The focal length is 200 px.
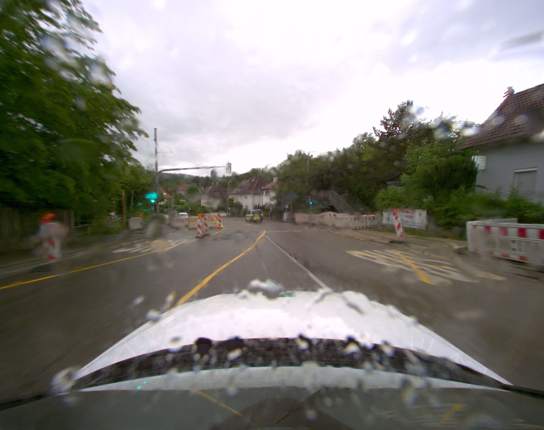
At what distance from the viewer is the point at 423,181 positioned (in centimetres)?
1276

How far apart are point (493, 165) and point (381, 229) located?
22.5 feet

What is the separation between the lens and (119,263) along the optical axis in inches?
250

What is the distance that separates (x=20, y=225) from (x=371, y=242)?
588 inches

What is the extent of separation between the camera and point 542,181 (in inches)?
370

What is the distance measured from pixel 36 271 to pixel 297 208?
27.0m

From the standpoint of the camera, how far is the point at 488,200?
9484 mm

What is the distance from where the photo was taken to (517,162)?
10209 millimetres

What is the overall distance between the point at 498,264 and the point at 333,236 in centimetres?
793

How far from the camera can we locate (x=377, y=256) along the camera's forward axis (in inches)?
289

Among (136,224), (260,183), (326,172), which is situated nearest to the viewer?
(136,224)

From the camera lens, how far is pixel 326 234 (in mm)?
14235

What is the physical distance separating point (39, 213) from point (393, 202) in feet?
62.0

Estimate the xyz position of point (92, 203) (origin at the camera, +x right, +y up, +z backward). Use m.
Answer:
(-9.52, 0.51, -10.56)

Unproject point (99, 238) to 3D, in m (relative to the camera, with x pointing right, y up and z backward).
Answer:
(-10.01, -1.40, -11.58)

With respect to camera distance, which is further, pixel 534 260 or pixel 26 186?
pixel 26 186

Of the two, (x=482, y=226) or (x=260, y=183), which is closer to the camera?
(x=482, y=226)

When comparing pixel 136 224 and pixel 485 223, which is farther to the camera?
pixel 136 224

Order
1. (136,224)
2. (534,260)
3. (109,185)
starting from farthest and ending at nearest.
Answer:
1. (136,224)
2. (109,185)
3. (534,260)

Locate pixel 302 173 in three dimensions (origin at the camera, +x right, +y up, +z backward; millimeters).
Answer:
(3742, 5689, -29074)

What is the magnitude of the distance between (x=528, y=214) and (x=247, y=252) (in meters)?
11.2

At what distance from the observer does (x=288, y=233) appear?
49.6ft

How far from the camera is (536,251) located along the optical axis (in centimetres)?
559
